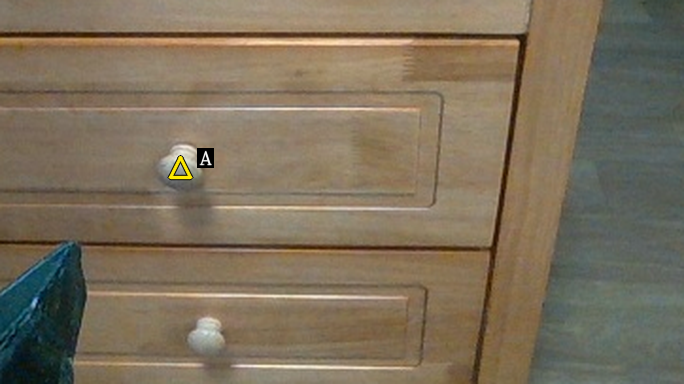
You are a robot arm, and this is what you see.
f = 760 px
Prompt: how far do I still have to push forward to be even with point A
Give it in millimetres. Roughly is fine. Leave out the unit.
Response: 265

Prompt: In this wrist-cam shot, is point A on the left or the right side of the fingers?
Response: left

